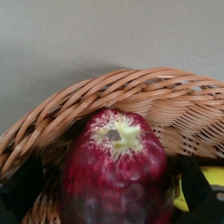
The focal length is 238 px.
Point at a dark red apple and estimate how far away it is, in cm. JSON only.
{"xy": [112, 168], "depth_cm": 11.0}
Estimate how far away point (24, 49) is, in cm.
18.4
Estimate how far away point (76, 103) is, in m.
0.13
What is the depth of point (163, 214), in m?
0.12
